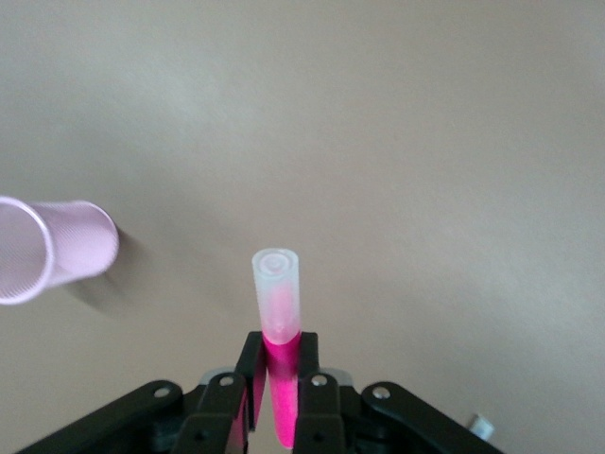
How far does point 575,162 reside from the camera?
1.156 ft

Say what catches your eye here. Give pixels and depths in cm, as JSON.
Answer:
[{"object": "marker", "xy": [282, 363], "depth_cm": 14.7}, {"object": "pink cup", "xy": [66, 248], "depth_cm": 31.9}]

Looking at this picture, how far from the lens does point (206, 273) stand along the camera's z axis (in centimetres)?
39.2

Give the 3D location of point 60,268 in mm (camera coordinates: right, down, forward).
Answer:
(-211, 32, 314)

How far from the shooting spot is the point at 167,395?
110mm

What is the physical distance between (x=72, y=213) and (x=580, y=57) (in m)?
0.508

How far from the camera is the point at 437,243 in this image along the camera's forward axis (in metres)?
0.370

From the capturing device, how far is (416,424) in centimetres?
9.6

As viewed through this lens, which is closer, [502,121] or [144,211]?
[502,121]

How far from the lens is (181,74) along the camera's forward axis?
37.7 cm

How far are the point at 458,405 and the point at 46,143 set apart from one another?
52.3 centimetres

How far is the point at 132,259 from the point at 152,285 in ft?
0.116

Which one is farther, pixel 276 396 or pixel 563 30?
pixel 563 30

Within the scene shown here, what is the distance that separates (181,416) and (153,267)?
1.032 feet

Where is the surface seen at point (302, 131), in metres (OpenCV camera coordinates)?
(-0.002, -0.100, 0.372)

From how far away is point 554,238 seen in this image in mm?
360

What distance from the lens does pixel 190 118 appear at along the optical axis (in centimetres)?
38.0

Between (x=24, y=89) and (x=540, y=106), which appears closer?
(x=540, y=106)
